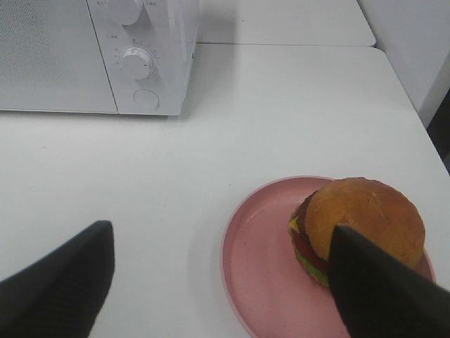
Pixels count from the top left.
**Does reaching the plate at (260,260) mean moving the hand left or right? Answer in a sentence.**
For the plate at (260,260), it's right.

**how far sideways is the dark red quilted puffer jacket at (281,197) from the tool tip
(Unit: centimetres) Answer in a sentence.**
I can't tell, because I don't see any dark red quilted puffer jacket.

